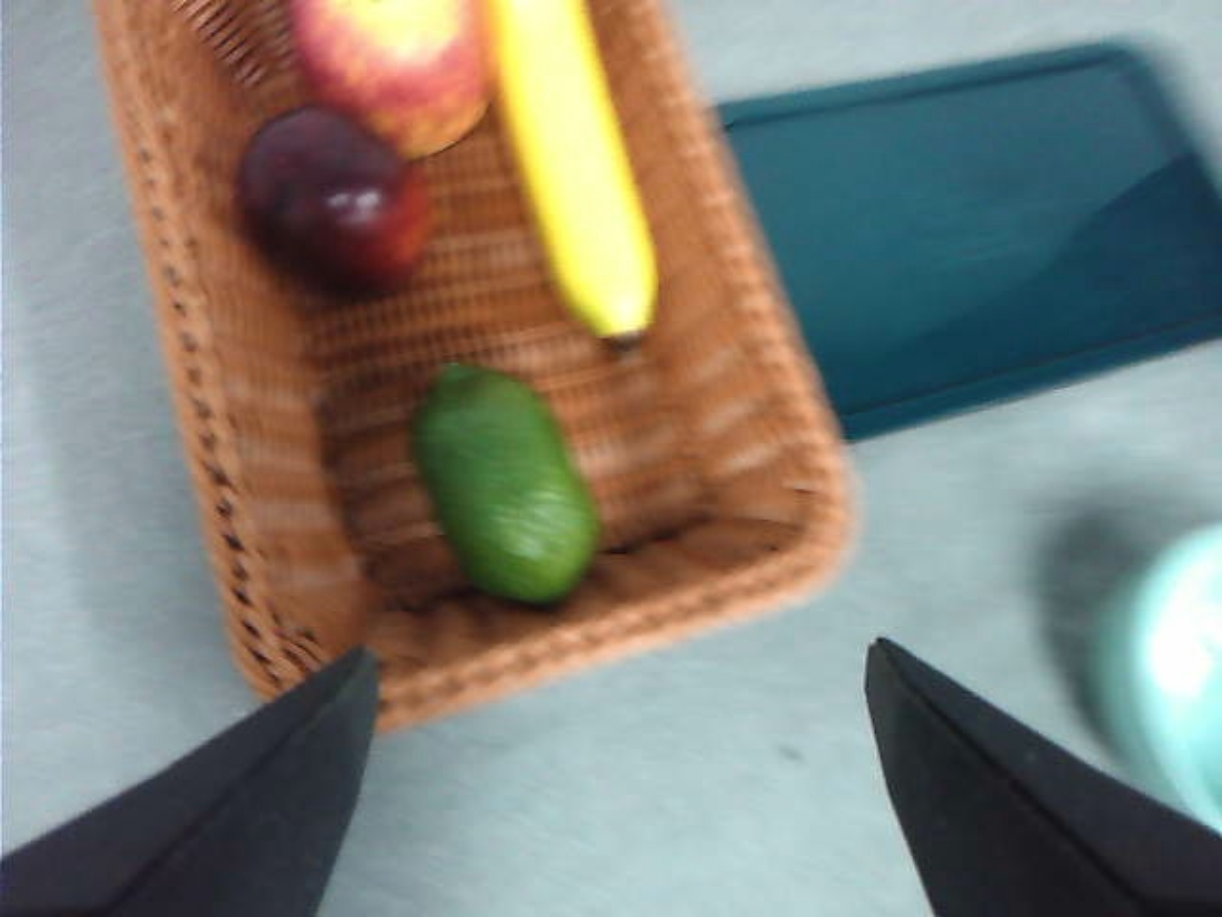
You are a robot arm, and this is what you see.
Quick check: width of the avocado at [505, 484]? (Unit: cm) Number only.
4.8
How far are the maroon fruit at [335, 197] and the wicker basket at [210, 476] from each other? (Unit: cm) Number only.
9.5
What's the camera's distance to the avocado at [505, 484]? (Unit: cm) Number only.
26.6
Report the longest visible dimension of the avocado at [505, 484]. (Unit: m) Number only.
0.085
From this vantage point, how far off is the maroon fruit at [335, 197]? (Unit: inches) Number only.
10.9
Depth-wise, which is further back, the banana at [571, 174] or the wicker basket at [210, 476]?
banana
